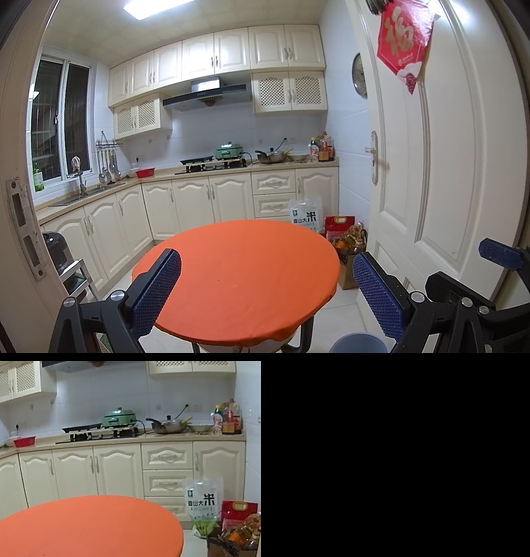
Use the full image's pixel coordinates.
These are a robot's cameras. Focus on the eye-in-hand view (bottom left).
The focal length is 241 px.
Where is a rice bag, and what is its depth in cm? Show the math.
Position in the image: (202, 504)
Endpoints: (202, 479), (205, 537)
Span in the image = √((205 − 202)² + (537 − 479)²) = 58 px
Real span ≈ 45.2 cm
Depth = focal length × real span ÷ span in the image = 241 × 45.2 ÷ 58 = 187.8 cm
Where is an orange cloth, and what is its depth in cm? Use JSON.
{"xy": [77, 550], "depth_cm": 51.1}
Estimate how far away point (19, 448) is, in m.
2.04
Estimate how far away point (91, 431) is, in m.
2.04
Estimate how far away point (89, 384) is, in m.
2.24
